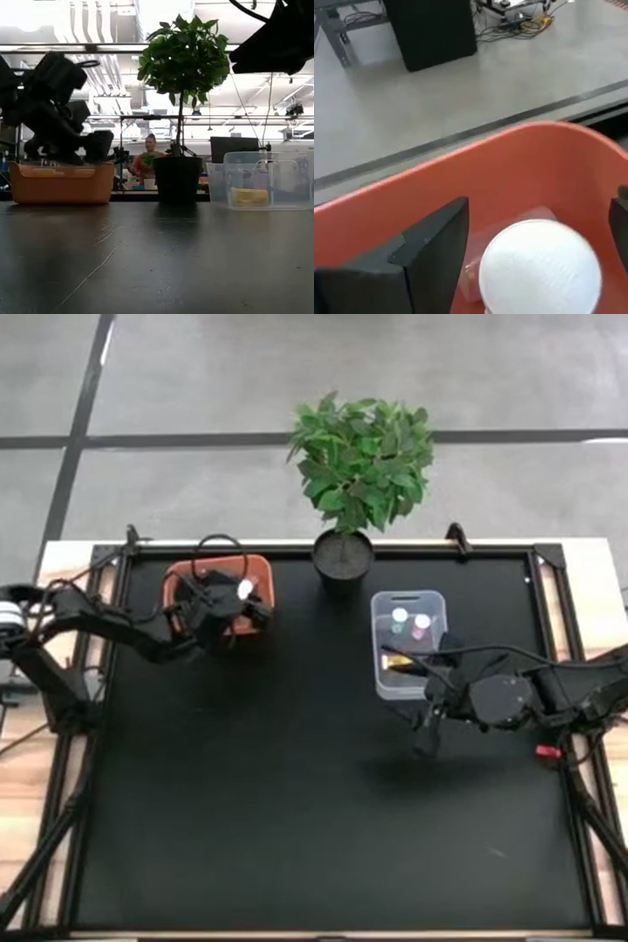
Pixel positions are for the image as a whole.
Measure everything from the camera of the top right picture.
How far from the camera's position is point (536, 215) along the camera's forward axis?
162mm

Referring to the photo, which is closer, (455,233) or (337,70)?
(455,233)

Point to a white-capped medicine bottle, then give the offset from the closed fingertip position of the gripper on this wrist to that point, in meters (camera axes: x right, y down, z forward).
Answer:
(538, 267), offset (-0.002, 0.021, -0.004)

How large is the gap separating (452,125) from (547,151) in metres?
1.559

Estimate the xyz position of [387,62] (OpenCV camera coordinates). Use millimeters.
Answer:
(-672, -781, 2468)

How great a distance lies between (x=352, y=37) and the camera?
3.024 meters

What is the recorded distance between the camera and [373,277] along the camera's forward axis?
1.99 inches

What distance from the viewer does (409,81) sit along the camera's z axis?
2.167m

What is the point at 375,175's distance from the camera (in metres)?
1.502

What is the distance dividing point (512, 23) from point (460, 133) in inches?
61.75

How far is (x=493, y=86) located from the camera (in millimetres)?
1923

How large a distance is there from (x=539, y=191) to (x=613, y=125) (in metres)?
0.127

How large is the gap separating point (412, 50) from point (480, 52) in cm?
53.3

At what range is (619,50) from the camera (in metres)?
2.002

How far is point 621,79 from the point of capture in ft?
5.695

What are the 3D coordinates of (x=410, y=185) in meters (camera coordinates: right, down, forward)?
(-0.027, 0.013, 0.136)

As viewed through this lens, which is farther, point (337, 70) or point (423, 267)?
point (337, 70)

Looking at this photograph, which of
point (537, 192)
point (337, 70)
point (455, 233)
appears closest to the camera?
point (455, 233)
